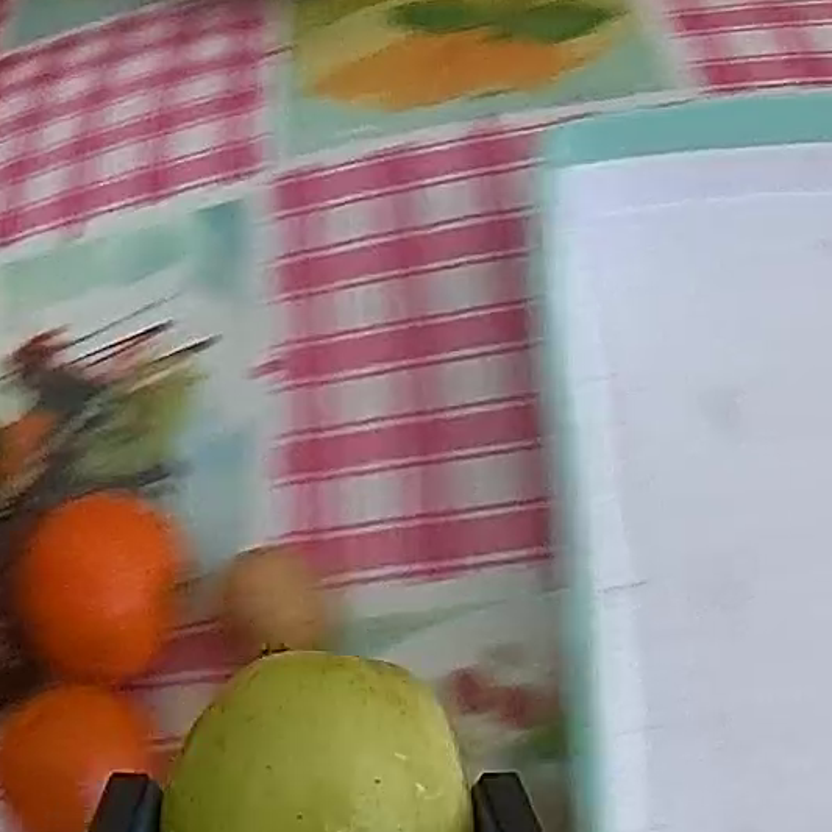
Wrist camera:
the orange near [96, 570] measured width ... 3 centimetres
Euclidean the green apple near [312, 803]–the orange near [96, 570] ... 10 centimetres
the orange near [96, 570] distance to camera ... 19 centimetres
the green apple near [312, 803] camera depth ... 10 centimetres
